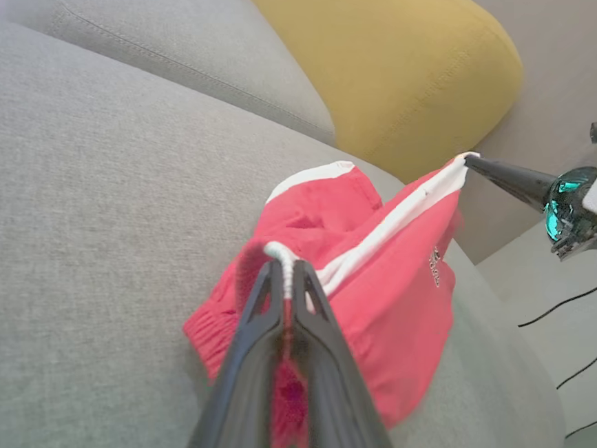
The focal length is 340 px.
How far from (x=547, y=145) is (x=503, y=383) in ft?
2.15

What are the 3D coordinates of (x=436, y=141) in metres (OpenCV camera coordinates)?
(0.312, -0.185, 0.779)

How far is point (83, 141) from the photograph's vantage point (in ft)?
0.61

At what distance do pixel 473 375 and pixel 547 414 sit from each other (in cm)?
18.4

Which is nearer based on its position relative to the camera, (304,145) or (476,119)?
(304,145)

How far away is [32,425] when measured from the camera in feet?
0.32

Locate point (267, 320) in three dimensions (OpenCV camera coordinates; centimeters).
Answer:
(-0.7, 2.2, 7.5)

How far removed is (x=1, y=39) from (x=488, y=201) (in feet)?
3.04

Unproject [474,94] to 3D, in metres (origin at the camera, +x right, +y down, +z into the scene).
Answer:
(0.359, -0.263, 0.707)

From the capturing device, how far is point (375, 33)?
2.519 ft

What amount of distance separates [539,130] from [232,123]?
30.90 inches

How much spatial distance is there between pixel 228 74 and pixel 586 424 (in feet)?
3.93

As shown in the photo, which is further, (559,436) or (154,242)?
(559,436)

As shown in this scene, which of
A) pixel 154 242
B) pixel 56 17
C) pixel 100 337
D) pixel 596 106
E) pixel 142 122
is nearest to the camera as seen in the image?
pixel 100 337

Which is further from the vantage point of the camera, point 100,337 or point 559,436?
point 559,436

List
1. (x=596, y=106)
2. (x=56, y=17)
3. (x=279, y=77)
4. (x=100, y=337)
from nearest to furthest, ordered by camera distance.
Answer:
(x=100, y=337) → (x=56, y=17) → (x=279, y=77) → (x=596, y=106)

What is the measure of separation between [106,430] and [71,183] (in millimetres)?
117

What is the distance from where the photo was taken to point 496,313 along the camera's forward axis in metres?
0.47

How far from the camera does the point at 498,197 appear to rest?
0.84 meters

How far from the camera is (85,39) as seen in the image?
0.40 metres

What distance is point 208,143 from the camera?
0.888 feet

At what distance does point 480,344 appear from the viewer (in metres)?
0.36

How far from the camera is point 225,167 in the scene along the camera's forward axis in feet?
0.85
